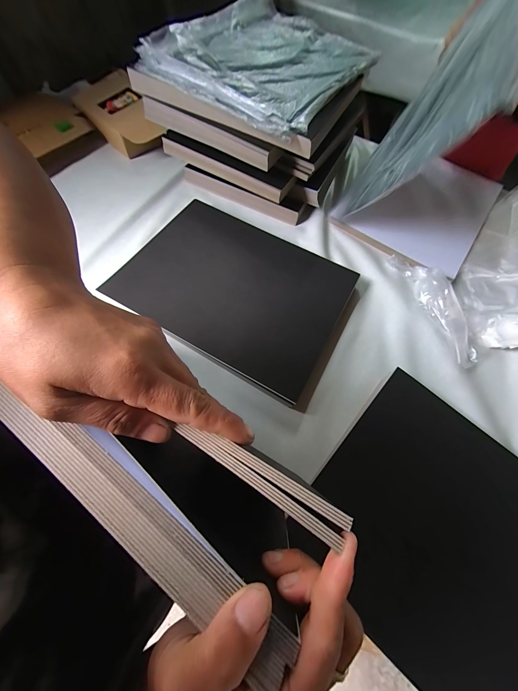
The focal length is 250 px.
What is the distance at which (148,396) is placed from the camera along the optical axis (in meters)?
0.13

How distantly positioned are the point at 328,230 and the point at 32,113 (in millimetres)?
973

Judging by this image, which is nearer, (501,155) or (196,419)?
(196,419)

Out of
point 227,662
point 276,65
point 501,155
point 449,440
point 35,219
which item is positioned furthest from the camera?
point 501,155

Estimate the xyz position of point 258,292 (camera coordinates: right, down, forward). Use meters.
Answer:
(0.000, -0.132, 0.634)

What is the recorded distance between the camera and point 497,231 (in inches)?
29.39

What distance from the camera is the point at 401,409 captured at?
51.1cm

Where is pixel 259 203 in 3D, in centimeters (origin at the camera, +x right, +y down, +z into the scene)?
(0.2, -40.9, 73.3)

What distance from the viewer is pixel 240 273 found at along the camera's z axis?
0.64 meters

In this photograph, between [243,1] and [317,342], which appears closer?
[317,342]

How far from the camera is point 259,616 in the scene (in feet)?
0.36

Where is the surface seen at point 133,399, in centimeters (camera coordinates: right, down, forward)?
(-6.2, 2.6, 12.5)

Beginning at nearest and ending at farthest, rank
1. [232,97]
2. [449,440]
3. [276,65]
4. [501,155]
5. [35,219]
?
[35,219] → [449,440] → [232,97] → [276,65] → [501,155]

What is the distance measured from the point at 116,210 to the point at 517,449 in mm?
1108

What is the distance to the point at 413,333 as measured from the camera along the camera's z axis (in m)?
0.61

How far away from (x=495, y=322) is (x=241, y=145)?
73.5 cm

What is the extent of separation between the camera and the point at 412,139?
58.1 centimetres

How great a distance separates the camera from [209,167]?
2.319 feet

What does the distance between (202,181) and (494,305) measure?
88.2 cm

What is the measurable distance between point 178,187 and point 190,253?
26.0 centimetres

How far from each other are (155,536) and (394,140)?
85.2cm

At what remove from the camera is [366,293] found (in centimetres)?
66.2

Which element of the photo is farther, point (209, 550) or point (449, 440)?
point (449, 440)
